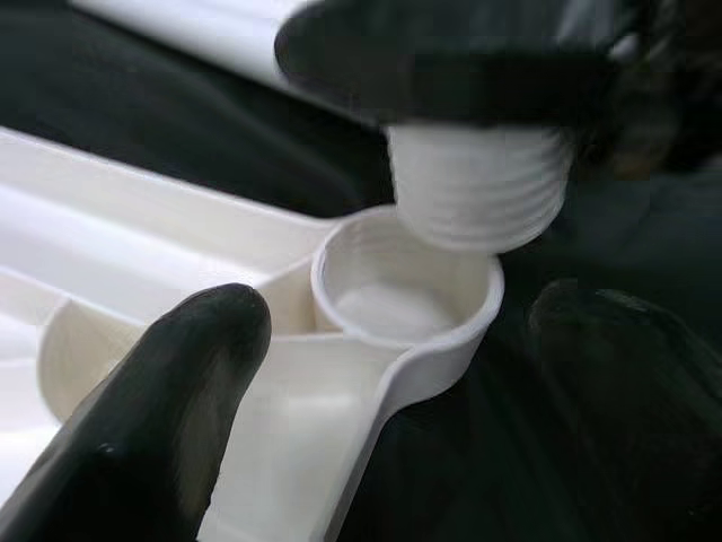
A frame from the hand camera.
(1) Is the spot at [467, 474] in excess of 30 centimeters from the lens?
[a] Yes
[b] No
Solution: b
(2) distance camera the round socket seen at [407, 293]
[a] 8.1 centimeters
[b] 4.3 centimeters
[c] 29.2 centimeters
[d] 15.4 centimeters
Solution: d
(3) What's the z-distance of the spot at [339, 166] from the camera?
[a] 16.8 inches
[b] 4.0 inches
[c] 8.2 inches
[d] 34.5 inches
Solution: c
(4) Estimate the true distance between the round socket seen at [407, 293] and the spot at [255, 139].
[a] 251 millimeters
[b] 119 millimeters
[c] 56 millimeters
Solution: b
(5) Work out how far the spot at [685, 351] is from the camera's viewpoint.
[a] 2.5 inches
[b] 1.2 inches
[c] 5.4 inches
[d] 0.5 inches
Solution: a
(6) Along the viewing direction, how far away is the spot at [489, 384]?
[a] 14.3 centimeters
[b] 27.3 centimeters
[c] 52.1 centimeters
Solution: a
